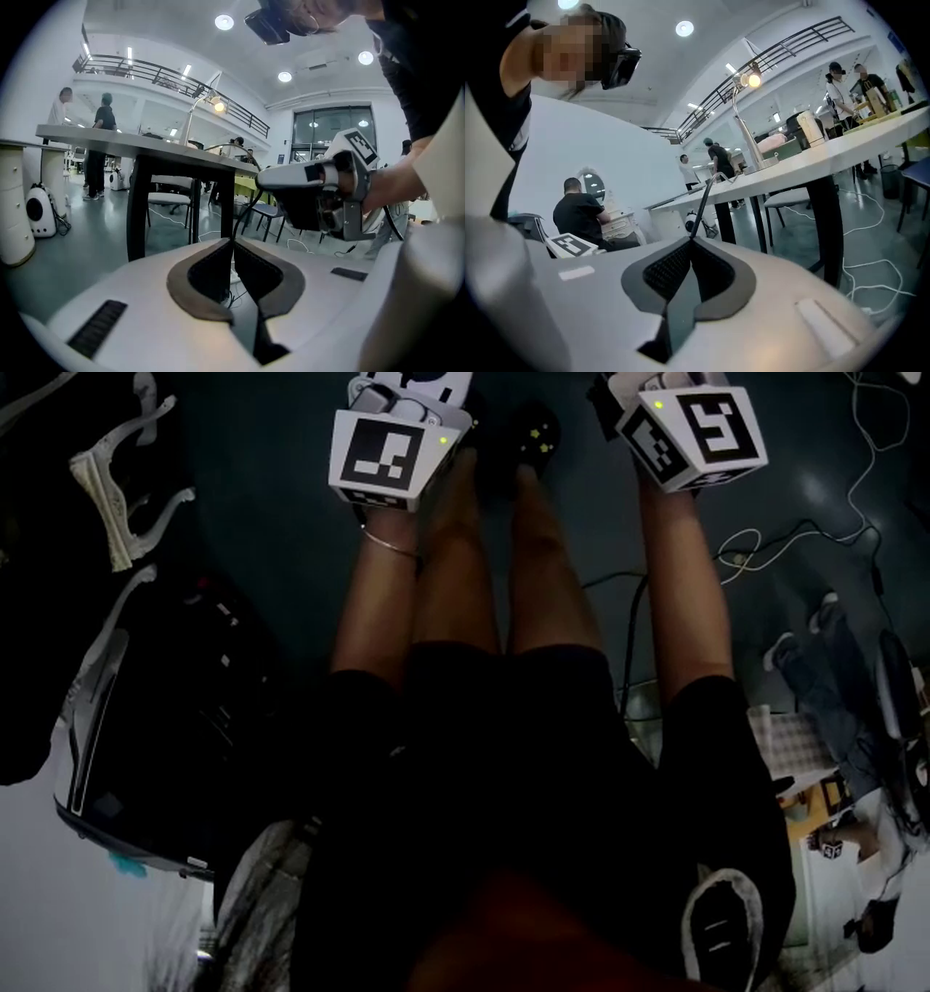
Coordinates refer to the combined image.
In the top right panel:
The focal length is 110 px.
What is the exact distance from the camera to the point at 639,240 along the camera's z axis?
1.183 m

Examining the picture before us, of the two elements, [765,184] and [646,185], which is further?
[646,185]

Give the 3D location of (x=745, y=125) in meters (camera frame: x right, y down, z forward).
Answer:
(0.216, -0.251, 0.411)

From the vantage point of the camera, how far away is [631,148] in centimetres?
180.2

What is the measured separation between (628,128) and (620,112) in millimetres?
4754

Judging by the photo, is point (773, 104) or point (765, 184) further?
point (773, 104)

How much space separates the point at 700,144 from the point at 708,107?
5.106 feet

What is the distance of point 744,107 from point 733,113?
0.377 metres

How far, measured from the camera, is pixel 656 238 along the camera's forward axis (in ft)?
5.476

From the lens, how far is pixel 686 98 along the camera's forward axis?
485.9cm

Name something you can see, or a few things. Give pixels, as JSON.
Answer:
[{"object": "table", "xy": [842, 144]}, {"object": "thin dark cord", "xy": [703, 200]}]

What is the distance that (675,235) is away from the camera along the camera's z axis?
4.321ft

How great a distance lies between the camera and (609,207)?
133.5 cm

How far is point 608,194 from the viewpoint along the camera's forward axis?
4.522ft

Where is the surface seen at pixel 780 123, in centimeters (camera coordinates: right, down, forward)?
(367.5, -260.0, 366.8)

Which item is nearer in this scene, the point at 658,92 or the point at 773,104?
the point at 773,104

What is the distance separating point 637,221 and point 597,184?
2.736 feet

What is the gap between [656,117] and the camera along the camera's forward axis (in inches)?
222.69
